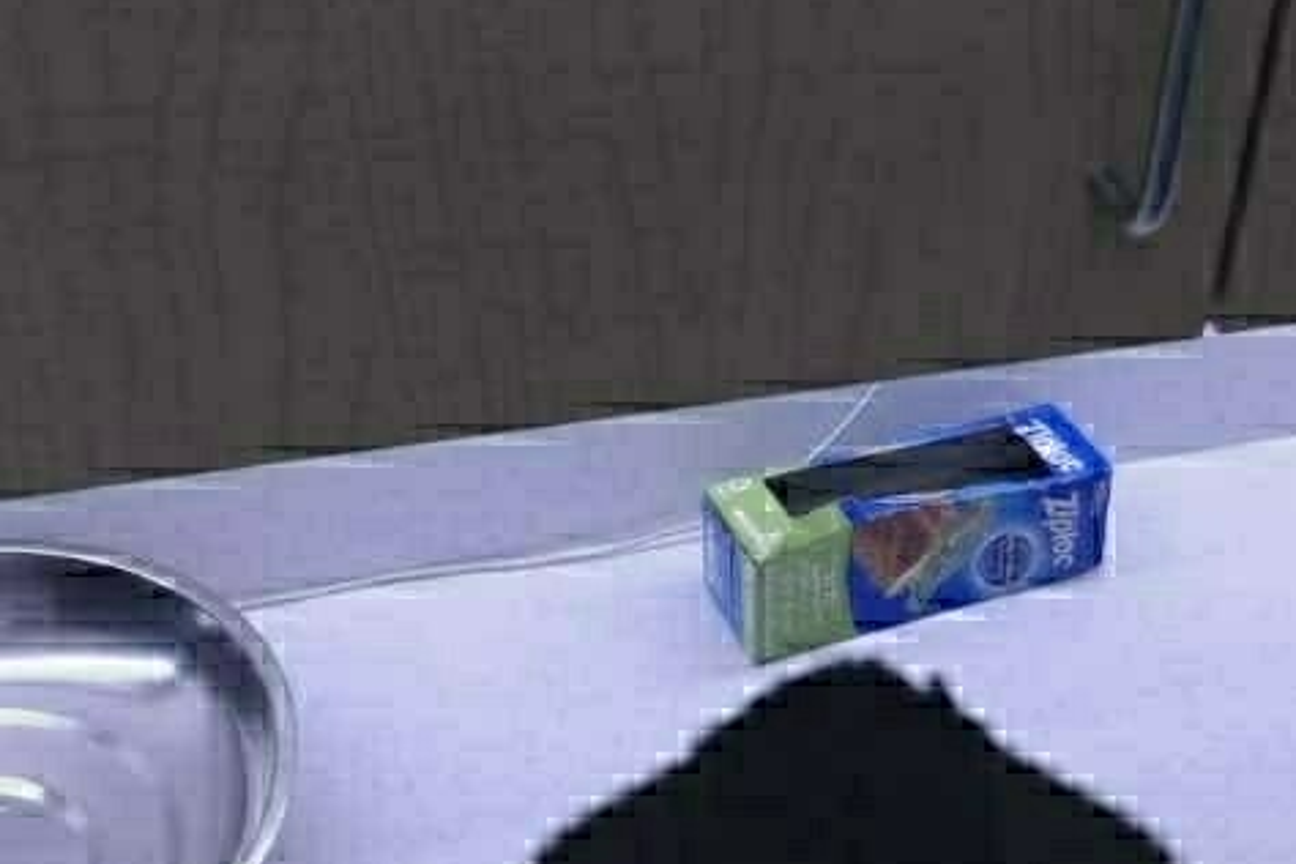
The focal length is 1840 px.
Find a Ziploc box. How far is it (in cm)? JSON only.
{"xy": [879, 545], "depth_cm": 75.6}
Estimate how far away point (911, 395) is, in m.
0.80
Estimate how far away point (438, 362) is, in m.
0.72
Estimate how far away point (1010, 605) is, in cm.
81.9
